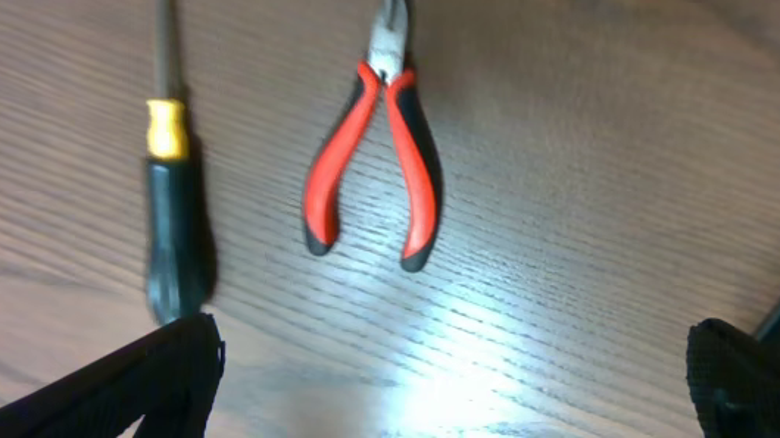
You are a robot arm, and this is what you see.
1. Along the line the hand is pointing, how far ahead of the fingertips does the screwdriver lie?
86 mm
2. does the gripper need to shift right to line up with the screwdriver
no
